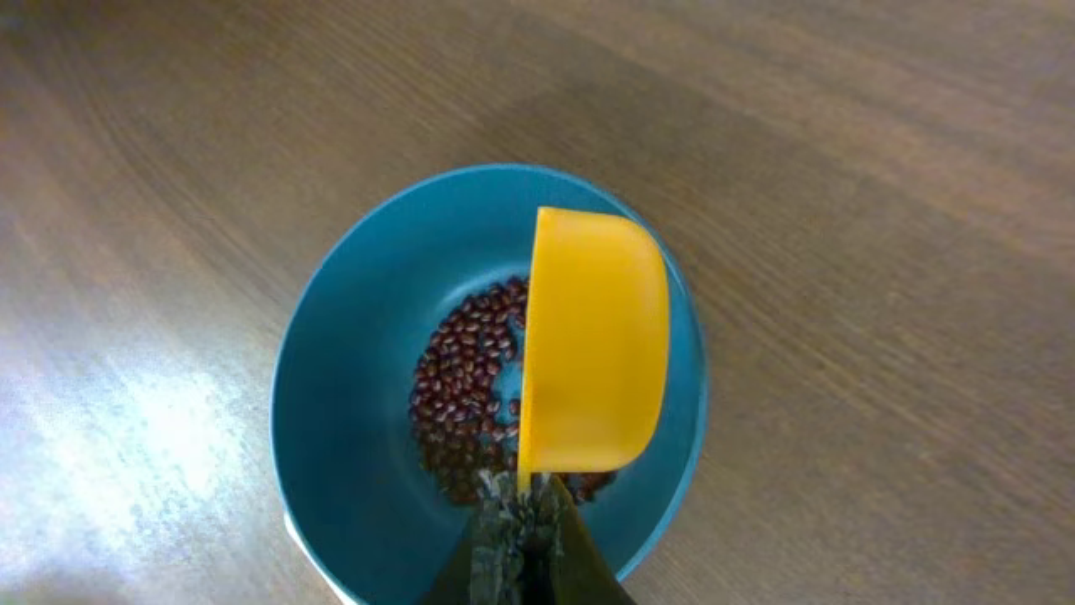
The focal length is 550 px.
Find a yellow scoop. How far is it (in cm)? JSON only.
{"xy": [595, 353], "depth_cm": 9.4}
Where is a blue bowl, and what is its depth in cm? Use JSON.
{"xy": [442, 242], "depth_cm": 24.9}
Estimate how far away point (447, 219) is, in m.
0.240
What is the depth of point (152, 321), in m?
0.391
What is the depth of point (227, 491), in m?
0.331
